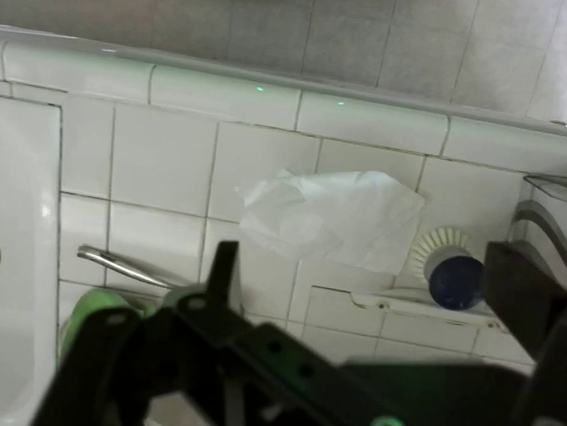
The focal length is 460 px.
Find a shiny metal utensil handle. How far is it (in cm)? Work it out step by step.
Location: (100, 256)
Endpoints: (78, 248), (178, 288)
Size in the image = √((178 - 78)² + (288 - 248)²) = 108 px
True size ≈ 12.4 cm
Depth = focal length × true size / size in the image = 460 × 12.4 / 108 = 52.8 cm
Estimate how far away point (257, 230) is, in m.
0.471
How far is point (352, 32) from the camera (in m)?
1.334
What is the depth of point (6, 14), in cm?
134.7
